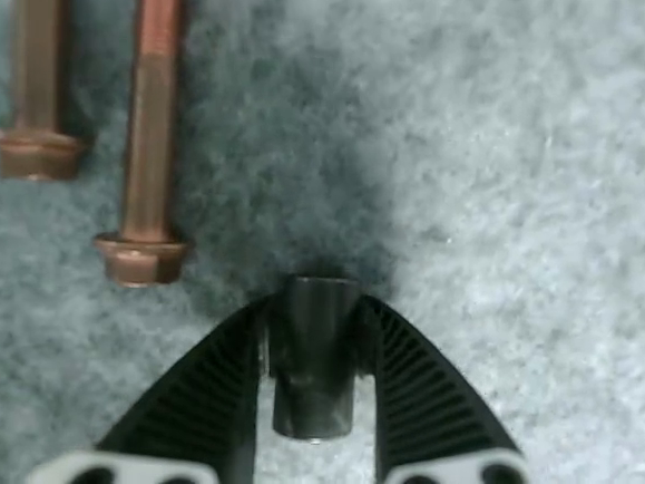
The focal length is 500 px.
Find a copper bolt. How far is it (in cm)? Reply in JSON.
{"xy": [144, 254], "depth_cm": 10.2}
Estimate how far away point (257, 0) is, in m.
0.110
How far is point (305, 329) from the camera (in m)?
0.104
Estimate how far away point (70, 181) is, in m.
0.112
